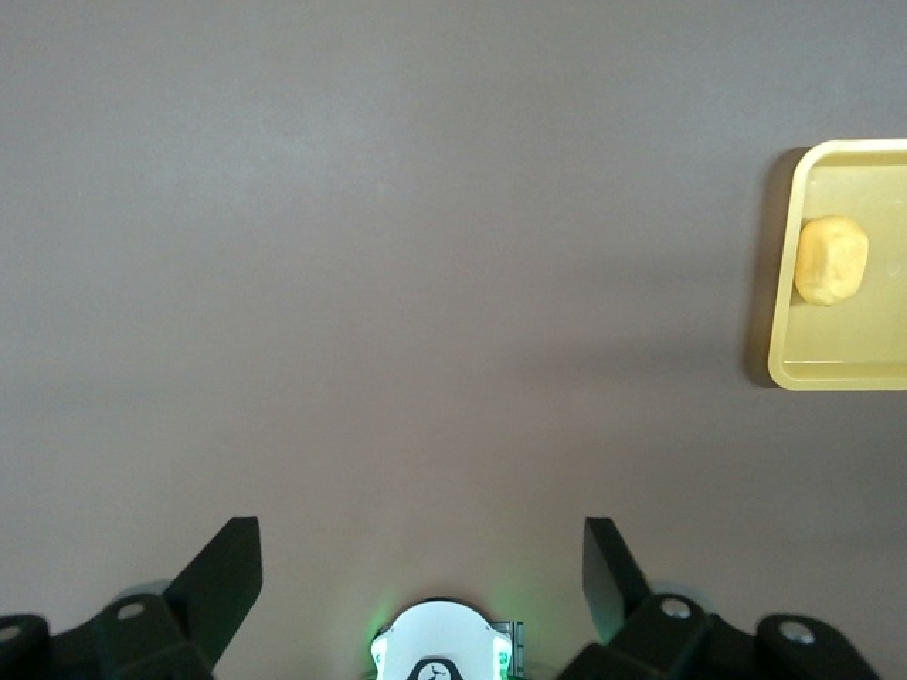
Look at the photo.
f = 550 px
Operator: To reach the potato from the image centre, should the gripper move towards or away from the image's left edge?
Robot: Away from
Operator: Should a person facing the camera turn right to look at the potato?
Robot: No
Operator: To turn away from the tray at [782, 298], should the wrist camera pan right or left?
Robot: Left
